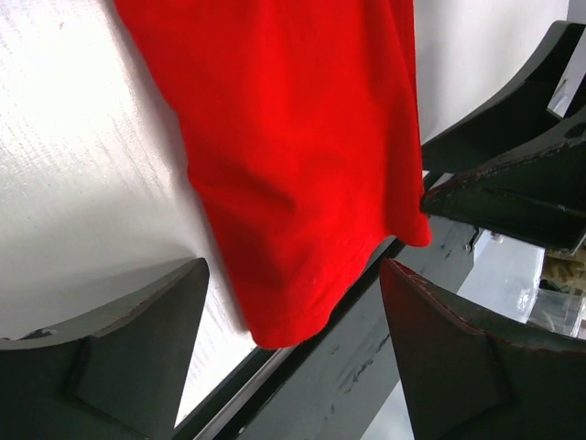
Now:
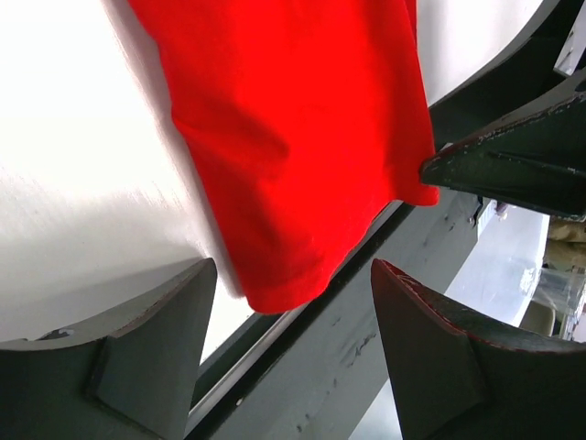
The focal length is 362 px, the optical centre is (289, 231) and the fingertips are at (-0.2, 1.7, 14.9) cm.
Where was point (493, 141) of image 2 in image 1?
[489, 178]
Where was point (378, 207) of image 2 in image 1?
[376, 244]
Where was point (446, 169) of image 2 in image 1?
[445, 201]
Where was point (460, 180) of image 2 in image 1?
[458, 211]
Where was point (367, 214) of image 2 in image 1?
[365, 251]
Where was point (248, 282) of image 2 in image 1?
[253, 318]
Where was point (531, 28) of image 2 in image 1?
[526, 72]
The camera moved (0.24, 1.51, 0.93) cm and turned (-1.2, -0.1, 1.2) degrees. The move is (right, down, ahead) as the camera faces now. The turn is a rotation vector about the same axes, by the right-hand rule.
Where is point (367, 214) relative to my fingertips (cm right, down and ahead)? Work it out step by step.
Match in image 1: (365, 251)
Lens distortion: small
With the camera's turn undone = (365, 251) rotated by (1.2, 0.1, -1.2) degrees = (366, 242)
Parallax in y = 242 - 214 = 28 px
Pixels from centre = 242 - 231 = 11 px
Depth = (focal length * move down - pixels from centre * move ahead) / parallax = (362 * 1.51 - 11 * 0.93) / 28 = (546.62 - 10.23) / 28 = 536.39 / 28 = 19.2 cm
Right of the camera = (x - centre x) * depth / focal length = (367 - 289) * 19.2 / 362 = 4.1 cm
Down from the camera = (y - centre y) * depth / focal length = (214 - 231) * 19.2 / 362 = -0.9 cm
From the fingertips = (right, down, depth) - fingertips = (4.1, -0.9, 19.2) - (-0.2, 1.7, 14.9) = (4.3, -2.6, 4.3) cm
Would closing now pinch that exact spot? no
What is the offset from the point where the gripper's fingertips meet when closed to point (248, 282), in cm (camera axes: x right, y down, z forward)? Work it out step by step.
Match in image 1: (253, 318)
Lens distortion: small
With the camera's turn undone = (253, 318) rotated by (1.2, 0.1, -1.2) degrees = (256, 311)
Parallax in y = 311 - 282 = 29 px
Pixels from centre = 311 - 231 = 80 px
Depth = (focal length * move down - pixels from centre * move ahead) / parallax = (362 * 1.51 - 80 * 0.93) / 29 = (546.62 - 74.4) / 29 = 472.22 / 29 = 16.3 cm
Right of the camera = (x - centre x) * depth / focal length = (248 - 289) * 16.3 / 362 = -1.8 cm
Down from the camera = (y - centre y) * depth / focal length = (282 - 231) * 16.3 / 362 = 2.3 cm
From the fingertips = (right, down, depth) - fingertips = (-1.8, 2.3, 16.3) - (-0.2, 1.7, 14.9) = (-1.6, 0.6, 1.4) cm
Would closing now pinch that exact spot? maybe
